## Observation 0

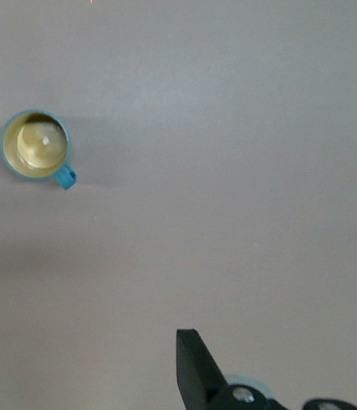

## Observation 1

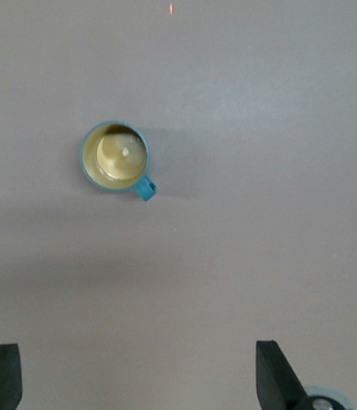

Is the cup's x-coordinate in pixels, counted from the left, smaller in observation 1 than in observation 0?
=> no
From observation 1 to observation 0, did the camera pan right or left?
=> right
